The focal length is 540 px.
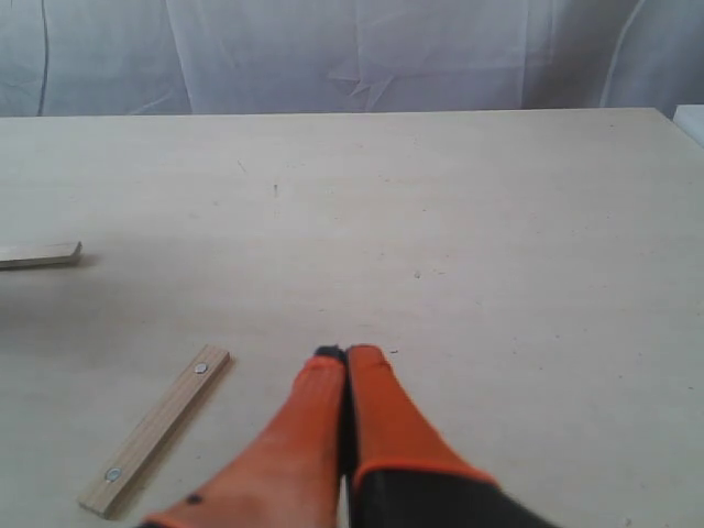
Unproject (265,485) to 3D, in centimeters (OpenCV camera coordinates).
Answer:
(-1.0, 3.0, 6.6)

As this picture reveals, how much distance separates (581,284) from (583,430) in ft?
0.42

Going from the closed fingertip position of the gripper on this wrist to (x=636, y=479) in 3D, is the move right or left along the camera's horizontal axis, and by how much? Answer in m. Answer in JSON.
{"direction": "right", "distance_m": 0.145}

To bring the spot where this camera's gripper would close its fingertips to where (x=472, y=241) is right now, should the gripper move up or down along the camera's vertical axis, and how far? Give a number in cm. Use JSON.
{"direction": "up", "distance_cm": 3.2}

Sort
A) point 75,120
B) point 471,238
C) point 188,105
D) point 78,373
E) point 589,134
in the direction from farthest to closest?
point 188,105, point 75,120, point 589,134, point 471,238, point 78,373

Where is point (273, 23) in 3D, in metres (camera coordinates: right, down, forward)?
(-0.101, -0.285, 0.713)

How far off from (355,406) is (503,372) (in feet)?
0.86

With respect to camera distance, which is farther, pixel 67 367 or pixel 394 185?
pixel 394 185

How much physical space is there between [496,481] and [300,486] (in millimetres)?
243

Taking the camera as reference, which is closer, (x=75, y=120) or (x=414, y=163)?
(x=414, y=163)

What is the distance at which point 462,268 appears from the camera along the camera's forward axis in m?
0.41

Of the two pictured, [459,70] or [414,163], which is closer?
[414,163]

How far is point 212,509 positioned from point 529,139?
23.23 inches

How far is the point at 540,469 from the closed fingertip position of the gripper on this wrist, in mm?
207

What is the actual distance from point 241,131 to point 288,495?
60.2cm

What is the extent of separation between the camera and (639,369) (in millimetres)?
332

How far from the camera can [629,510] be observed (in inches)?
10.33

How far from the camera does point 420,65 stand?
0.73 metres

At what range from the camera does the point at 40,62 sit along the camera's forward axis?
30.56 inches

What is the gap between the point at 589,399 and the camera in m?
0.32

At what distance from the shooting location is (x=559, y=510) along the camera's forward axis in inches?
10.38

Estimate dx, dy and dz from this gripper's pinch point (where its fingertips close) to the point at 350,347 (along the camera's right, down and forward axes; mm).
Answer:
(0, 37, 230)

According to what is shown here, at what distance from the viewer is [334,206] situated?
49.6 centimetres

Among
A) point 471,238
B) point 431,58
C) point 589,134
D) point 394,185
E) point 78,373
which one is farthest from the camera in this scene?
point 431,58

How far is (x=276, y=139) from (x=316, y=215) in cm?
16.7

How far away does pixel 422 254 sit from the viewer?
432 mm

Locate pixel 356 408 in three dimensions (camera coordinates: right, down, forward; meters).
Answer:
(0.001, 0.029, 0.093)
